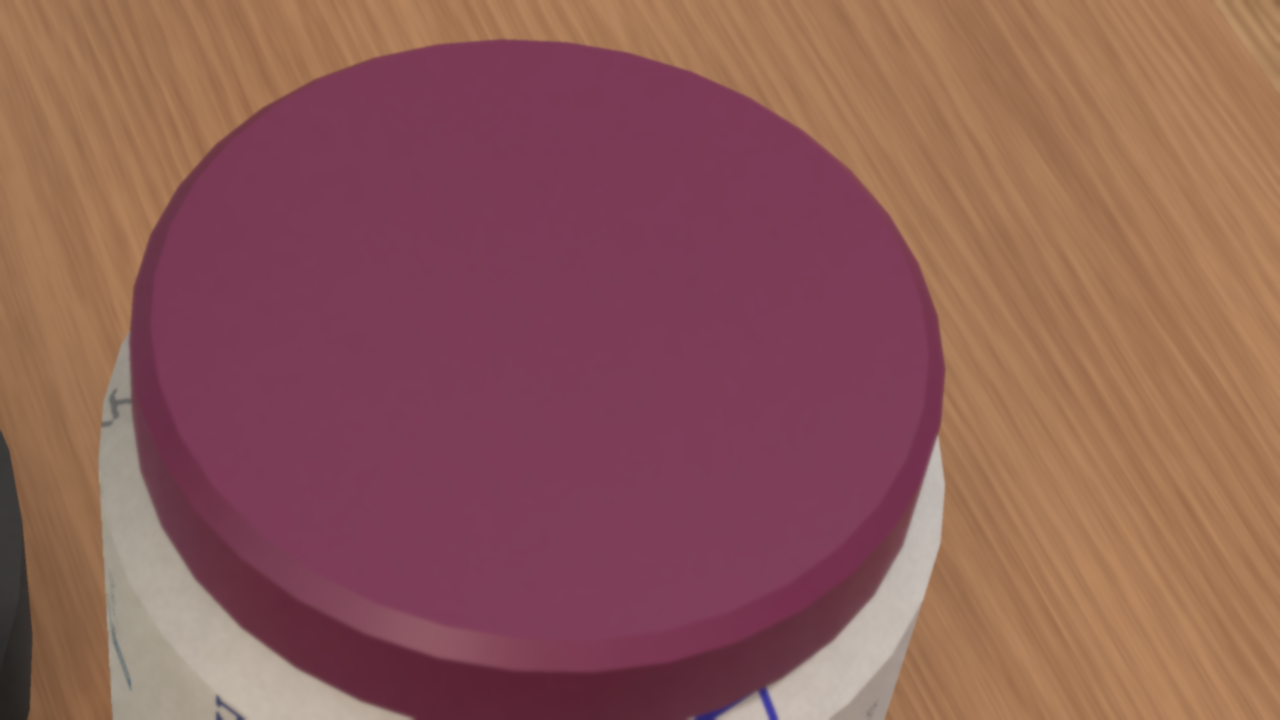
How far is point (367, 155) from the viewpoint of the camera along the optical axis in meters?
0.290

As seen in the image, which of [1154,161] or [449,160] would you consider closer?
[449,160]

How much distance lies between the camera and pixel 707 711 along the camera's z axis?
268 mm

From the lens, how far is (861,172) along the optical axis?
49.0 centimetres

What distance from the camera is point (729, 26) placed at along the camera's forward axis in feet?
1.668

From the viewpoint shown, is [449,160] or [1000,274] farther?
[1000,274]

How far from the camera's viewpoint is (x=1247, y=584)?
44.4 centimetres

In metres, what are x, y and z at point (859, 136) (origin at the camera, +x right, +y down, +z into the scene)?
(0.037, -0.038, 0.495)

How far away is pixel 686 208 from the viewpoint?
0.290 metres

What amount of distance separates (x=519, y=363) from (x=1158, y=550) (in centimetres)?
19.6

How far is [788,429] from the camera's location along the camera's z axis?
0.899 feet

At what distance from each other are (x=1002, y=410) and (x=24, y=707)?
0.158 m

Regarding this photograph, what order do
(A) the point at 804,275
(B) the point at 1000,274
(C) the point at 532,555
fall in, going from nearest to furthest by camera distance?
(C) the point at 532,555 < (A) the point at 804,275 < (B) the point at 1000,274

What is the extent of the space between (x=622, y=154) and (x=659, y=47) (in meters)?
0.212

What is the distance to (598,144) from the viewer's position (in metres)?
0.294

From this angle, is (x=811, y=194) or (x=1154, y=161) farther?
(x=1154, y=161)

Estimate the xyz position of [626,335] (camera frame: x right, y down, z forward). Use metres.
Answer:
(-0.001, -0.002, 0.279)

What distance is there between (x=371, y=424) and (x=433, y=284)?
1.8 centimetres

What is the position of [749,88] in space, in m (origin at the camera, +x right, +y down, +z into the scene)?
(0.019, -0.046, 0.499)

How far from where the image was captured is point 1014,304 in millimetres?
475

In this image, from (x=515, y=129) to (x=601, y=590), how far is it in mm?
56

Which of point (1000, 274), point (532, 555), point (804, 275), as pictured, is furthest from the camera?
point (1000, 274)

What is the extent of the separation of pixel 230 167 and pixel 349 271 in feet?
0.057
